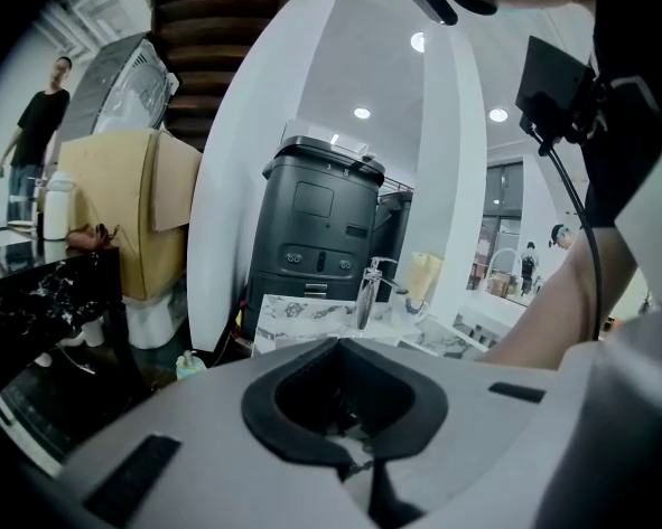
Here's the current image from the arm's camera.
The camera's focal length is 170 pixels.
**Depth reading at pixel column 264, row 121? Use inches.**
about 29.3 in

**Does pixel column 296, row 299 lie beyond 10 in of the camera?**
yes

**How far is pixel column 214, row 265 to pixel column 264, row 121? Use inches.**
about 32.8 in

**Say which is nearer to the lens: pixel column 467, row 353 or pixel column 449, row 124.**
pixel column 467, row 353

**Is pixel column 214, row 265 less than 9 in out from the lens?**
no

